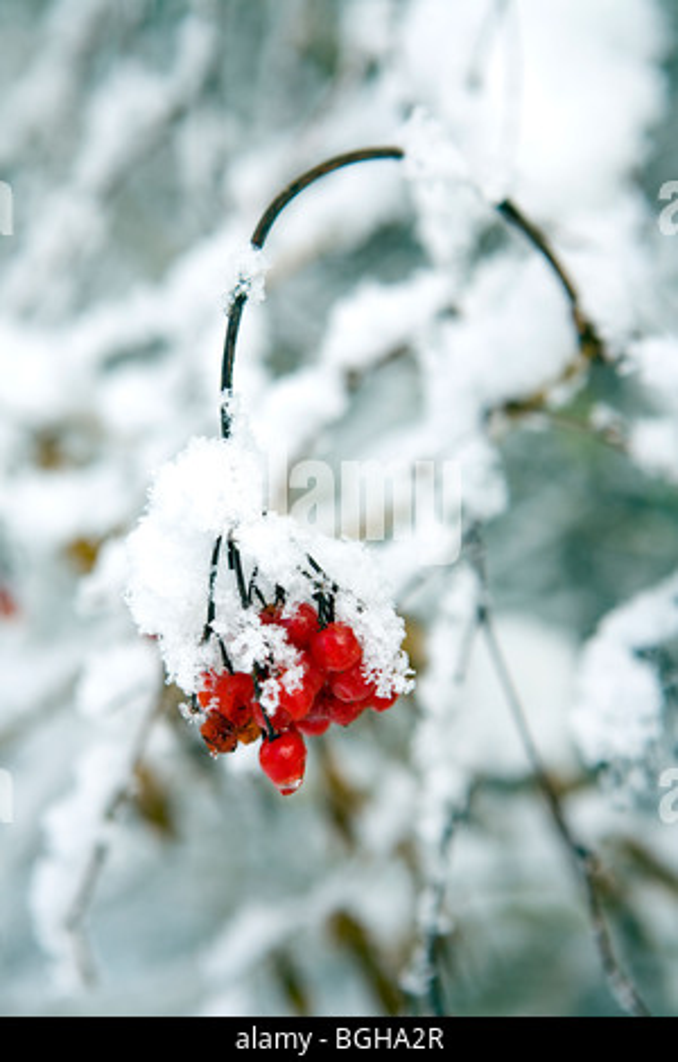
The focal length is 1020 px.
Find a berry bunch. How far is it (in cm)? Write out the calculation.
Pixel: (290, 694)
Endpoints: (213, 753), (358, 642)
Size in pixels = √((358 - 213)² + (753 - 642)²) = 183 px
True size ≈ 3.4 cm
Depth = focal length · true size / size in pixels = 1020 · 3.4 / 183 = 19.0 cm
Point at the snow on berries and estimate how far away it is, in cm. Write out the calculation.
Pixel: (258, 613)
Endpoints: (168, 464), (331, 726)
Size in pixels = √((331 - 168)² + (726 - 464)²) = 309 px
True size ≈ 5.7 cm
Depth = focal length · true size / size in pixels = 1020 · 5.7 / 309 = 18.8 cm
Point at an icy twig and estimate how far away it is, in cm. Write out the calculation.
Pixel: (557, 814)
Endpoints: (475, 538), (633, 1013)
Size in pixels = √((633 - 475)² + (1013 - 538)²) = 501 px
True size ≈ 11.6 cm
Depth = focal length · true size / size in pixels = 1020 · 11.6 / 501 = 23.6 cm
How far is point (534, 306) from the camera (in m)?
0.30
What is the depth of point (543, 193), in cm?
34.5
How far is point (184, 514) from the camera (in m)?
0.19
